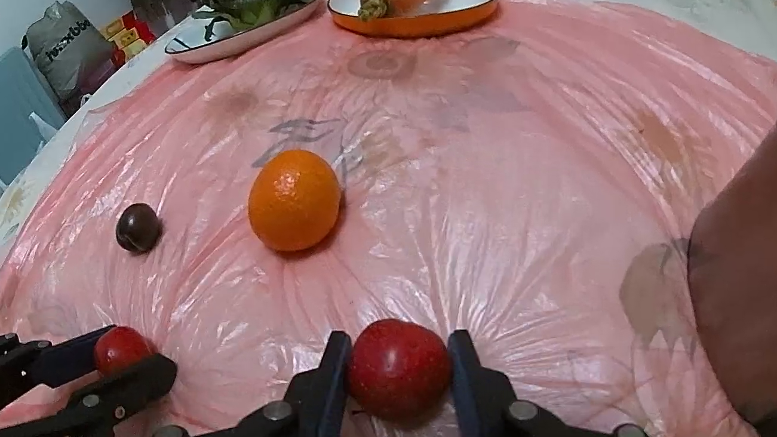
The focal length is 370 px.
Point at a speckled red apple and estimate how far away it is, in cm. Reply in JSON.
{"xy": [400, 368], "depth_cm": 9.9}
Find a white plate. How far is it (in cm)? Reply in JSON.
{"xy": [230, 46], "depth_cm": 28.4}
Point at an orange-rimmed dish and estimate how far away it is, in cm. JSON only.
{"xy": [409, 25], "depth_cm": 26.0}
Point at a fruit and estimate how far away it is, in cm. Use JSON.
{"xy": [122, 350], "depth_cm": 12.1}
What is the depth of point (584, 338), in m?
0.12
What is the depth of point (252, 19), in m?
0.33
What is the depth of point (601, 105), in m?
0.19
